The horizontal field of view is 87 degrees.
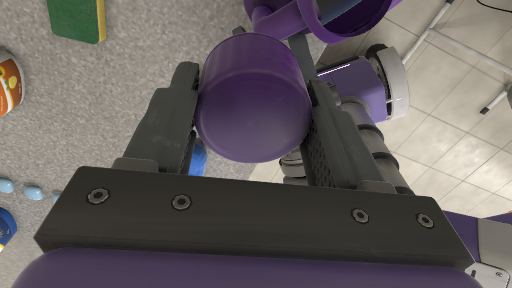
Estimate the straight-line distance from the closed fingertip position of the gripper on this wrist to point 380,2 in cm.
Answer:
20.1

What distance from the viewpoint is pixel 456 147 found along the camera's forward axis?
5.592 feet

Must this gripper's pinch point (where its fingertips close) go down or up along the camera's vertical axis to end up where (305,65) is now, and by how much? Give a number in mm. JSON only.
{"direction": "up", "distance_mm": 49}

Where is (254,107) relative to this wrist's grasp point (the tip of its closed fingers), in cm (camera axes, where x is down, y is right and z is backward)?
(1.2, 0.2, 2.9)

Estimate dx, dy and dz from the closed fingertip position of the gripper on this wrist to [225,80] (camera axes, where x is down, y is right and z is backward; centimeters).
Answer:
(0.2, -1.0, 3.8)

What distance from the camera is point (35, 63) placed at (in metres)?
0.457

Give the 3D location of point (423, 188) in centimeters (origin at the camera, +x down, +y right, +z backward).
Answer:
(31.6, 118.9, -191.4)

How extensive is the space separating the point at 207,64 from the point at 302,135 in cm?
6.0

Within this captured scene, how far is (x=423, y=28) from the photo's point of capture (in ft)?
4.232

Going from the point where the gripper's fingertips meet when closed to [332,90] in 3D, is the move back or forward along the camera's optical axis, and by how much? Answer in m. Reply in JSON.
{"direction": "forward", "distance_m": 0.110}

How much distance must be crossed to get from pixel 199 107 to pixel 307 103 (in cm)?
4.9

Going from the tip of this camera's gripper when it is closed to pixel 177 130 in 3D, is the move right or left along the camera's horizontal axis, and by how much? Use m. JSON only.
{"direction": "left", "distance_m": 0.025}

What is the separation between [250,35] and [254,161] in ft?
0.212

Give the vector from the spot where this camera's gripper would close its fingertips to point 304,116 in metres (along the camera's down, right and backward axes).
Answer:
(0.015, 0.025, 0.025)

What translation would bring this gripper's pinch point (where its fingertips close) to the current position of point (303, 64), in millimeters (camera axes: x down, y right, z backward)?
(-50, 49, -115)

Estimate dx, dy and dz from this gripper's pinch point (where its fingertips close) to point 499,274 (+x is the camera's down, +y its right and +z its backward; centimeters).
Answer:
(13.1, 19.5, -6.2)

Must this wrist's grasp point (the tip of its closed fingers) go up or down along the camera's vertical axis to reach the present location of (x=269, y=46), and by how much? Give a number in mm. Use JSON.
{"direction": "up", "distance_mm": 19}

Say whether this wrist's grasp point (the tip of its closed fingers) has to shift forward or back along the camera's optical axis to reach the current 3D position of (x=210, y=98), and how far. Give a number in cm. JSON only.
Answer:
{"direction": "back", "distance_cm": 3.2}

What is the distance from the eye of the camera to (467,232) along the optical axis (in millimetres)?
239

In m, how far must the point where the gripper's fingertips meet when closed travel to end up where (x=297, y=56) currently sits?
0.136
